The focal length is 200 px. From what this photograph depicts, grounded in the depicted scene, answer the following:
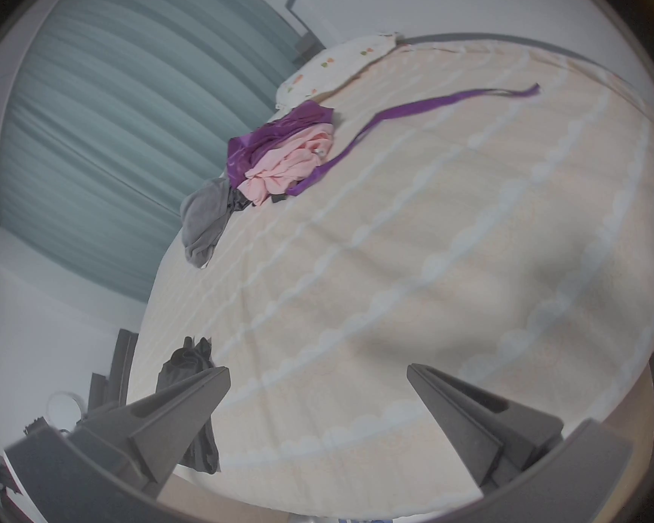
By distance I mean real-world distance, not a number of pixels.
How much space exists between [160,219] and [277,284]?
6.345 feet

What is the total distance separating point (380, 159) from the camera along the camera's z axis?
234mm

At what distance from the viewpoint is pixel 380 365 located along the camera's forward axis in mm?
131

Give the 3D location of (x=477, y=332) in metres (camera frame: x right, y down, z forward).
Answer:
(0.097, 0.043, 0.104)

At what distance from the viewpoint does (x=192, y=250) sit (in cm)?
44.0

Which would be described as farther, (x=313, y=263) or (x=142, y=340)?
(x=142, y=340)

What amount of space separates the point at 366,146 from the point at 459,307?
9.78 inches

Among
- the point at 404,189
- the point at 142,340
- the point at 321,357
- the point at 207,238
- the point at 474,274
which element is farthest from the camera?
the point at 142,340

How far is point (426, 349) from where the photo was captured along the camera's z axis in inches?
4.64

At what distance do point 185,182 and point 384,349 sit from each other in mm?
1838

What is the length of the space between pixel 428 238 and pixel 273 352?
19.1cm

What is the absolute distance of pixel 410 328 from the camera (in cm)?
13.1

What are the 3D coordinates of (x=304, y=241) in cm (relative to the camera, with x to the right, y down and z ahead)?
(-2.9, -2.5, 25.0)

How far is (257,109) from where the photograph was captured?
1.16m

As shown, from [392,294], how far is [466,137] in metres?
0.19

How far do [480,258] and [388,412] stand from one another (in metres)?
0.13

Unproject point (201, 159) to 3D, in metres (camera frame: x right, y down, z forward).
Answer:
(-0.958, -0.813, 1.255)

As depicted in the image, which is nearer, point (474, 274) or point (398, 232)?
point (474, 274)

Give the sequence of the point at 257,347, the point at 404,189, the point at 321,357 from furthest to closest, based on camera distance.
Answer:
the point at 257,347
the point at 404,189
the point at 321,357

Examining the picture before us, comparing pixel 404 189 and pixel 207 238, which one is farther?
pixel 207 238

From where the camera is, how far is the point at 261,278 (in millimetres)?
274

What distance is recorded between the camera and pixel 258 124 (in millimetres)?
1231

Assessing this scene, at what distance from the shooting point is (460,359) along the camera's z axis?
0.10 metres
